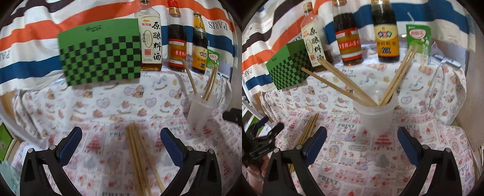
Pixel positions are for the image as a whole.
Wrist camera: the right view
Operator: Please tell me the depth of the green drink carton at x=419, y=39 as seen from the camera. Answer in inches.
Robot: The green drink carton at x=419, y=39 sits about 6.2 inches away.
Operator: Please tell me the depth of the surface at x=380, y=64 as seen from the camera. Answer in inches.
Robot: The surface at x=380, y=64 sits about 8.2 inches away.
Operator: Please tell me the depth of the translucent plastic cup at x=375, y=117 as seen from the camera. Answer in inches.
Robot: The translucent plastic cup at x=375, y=117 sits about 6.8 inches away.
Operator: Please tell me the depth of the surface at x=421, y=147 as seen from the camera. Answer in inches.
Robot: The surface at x=421, y=147 sits about 2.5 inches away.
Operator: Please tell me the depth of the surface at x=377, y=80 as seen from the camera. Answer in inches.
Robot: The surface at x=377, y=80 sits about 8.9 inches away.
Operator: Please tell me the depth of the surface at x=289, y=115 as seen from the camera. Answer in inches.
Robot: The surface at x=289, y=115 sits about 13.6 inches away.
